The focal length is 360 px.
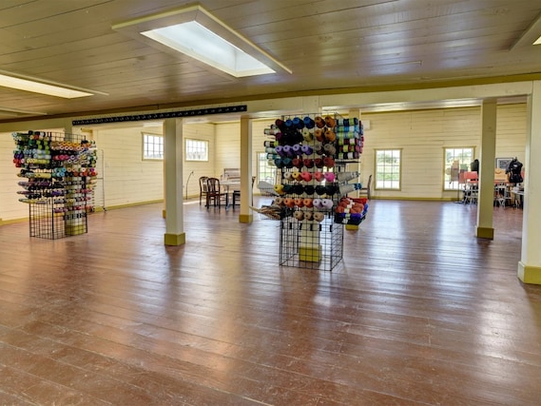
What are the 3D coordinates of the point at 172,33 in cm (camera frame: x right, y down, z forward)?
(-80, -138, 296)

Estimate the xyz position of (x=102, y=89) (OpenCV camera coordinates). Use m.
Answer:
(-2.06, -1.39, 4.48)

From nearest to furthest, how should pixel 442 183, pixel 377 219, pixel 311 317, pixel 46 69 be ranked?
pixel 311 317 < pixel 46 69 < pixel 377 219 < pixel 442 183

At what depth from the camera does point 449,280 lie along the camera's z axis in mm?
3740

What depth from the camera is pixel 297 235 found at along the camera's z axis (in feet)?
15.6

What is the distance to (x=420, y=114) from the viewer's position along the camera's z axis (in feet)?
39.8

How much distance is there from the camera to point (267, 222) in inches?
305

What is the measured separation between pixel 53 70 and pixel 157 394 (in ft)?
10.7

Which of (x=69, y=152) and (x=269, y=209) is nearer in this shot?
(x=269, y=209)

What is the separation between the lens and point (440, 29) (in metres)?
2.44

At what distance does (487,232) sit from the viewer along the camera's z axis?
593 cm

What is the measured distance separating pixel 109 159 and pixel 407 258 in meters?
8.52

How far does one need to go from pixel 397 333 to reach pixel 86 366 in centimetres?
205

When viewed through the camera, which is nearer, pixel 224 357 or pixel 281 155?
pixel 224 357

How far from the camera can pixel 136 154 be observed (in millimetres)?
11092

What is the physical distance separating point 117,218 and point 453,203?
9.91 meters

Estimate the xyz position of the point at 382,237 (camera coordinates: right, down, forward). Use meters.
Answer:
(1.90, 0.58, 6.06)

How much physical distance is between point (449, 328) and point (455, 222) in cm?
567

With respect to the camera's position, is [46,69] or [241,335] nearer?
[241,335]

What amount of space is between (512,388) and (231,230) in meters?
5.32

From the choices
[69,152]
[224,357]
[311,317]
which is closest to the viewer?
[224,357]

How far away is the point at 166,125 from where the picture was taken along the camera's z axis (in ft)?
18.0

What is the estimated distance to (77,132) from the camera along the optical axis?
6519mm
